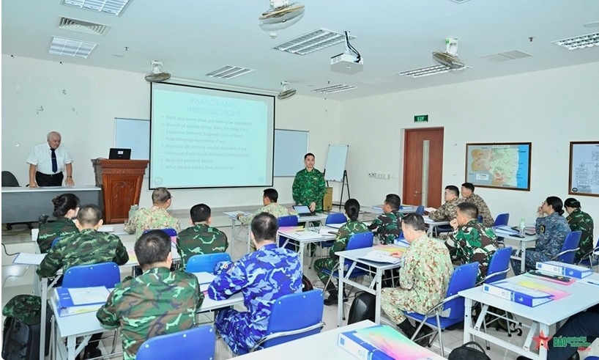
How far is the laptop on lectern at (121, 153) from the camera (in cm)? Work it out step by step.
Opposite edges: (109, 153), (131, 154)
Actual size ≈ 38.8 cm
Size in pixels = √((131 - 109)² + (154 - 153)²) = 22 px
Focal length ≈ 400 px
Depth = focal length × actual size / size in pixels = 400 × 38.8 / 22 = 705.5 cm
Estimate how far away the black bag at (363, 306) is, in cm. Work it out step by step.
Opposite edges: (361, 291), (361, 321)
Actual size ≈ 24.9 cm
Size in pixels = 321 - 291 = 30 px
Depth = focal length × actual size / size in pixels = 400 × 24.9 / 30 = 332.0 cm
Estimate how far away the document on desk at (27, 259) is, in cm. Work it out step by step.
Opposite edges: (14, 258), (42, 260)
Actual size ≈ 20.6 cm
Size in pixels = √((42 - 14)² + (260 - 258)²) = 28 px
Depth = focal length × actual size / size in pixels = 400 × 20.6 / 28 = 294.3 cm
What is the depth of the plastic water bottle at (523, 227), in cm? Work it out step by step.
Opposite edges: (522, 218), (522, 236)
Actual size ≈ 22.8 cm
Size in pixels = 236 - 218 = 18 px
Depth = focal length × actual size / size in pixels = 400 × 22.8 / 18 = 506.7 cm
